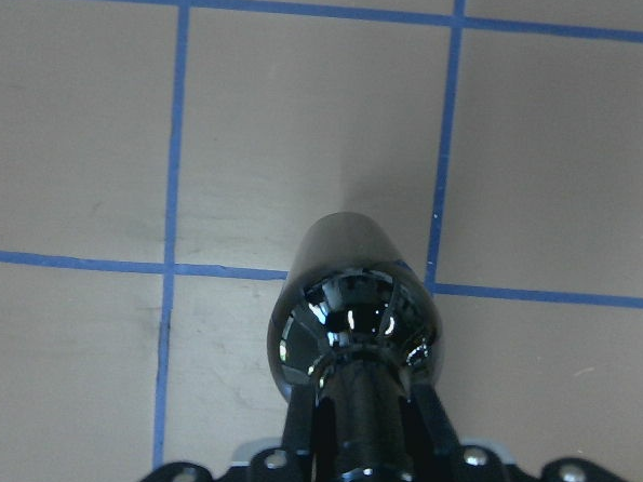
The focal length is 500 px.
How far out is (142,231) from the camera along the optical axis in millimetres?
459

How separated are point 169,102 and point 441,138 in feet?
0.806

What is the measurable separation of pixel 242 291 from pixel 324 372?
0.306 meters

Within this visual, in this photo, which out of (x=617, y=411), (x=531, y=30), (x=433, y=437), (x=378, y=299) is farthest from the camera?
(x=617, y=411)

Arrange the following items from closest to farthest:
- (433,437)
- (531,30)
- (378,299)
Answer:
(433,437) < (378,299) < (531,30)

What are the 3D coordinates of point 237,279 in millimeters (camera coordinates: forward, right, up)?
(463, -78, -35)

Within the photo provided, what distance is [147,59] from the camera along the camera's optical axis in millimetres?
442

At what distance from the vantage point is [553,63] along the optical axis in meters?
0.439

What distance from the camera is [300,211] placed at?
0.455 meters

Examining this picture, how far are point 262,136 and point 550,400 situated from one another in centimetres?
36.5

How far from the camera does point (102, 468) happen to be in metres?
0.485

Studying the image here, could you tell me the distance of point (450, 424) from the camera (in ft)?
0.435

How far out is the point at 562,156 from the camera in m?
0.447

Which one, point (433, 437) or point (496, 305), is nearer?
point (433, 437)

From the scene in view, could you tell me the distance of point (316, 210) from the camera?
0.455 metres

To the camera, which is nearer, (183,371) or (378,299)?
(378,299)

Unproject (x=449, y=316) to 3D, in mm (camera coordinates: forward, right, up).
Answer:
(465, 119, -70)

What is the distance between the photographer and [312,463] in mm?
128

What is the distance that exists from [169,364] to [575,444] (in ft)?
1.293

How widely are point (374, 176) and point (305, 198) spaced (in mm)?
66

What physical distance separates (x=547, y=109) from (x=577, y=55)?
5.3 cm

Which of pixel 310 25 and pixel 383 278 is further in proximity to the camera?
pixel 310 25

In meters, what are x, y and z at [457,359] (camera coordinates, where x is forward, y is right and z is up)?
(0.470, 0.128, -0.111)
